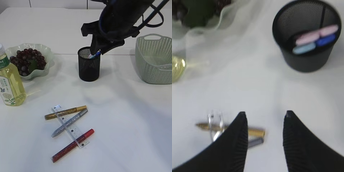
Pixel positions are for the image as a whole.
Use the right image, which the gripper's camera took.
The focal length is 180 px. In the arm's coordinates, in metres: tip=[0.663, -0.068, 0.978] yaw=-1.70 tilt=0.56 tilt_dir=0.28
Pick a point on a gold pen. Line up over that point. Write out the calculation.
Gold pen: pixel (252, 132)
Where the gripper would land: (288, 102)
Gap right in the picture ≈ -0.061 m
Gap up in the picture ≈ -0.048 m
Picture right, in the arm's axes = (cos(yaw), sin(yaw)) = (cos(-1.70), sin(-1.70)) = (-0.129, -0.992)
Picture up, in the arm's axes = (-sin(yaw), cos(yaw)) = (0.992, -0.129)
Move = gap right · picture right + gap up · picture up = -0.061 · (-0.129, -0.992) + (-0.048) · (0.992, -0.129) = (-0.040, 0.067) m
Goal = tip + move = (0.663, -0.068) + (-0.040, 0.067) = (0.623, -0.001) m
Distance to move = √((-0.040)² + 0.067²) = 0.078 m
Lined up before the move (within 0.02 m)? 0.078 ≥ 0.02, so no
